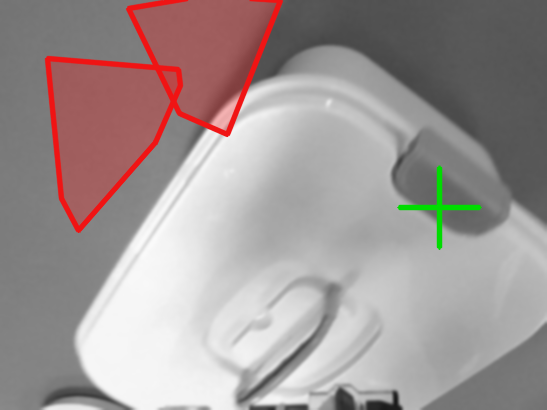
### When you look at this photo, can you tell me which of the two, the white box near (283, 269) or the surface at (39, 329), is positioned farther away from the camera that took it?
the surface at (39, 329)

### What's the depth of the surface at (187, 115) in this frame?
46.7 cm

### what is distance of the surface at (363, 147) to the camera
27.9 cm

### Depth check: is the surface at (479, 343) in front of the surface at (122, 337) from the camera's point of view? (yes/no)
yes

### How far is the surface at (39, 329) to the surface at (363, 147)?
53.6 cm

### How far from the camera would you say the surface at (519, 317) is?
32.3 cm

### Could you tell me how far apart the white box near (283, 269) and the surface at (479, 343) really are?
13.6 cm

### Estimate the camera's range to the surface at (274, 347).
37.3 cm

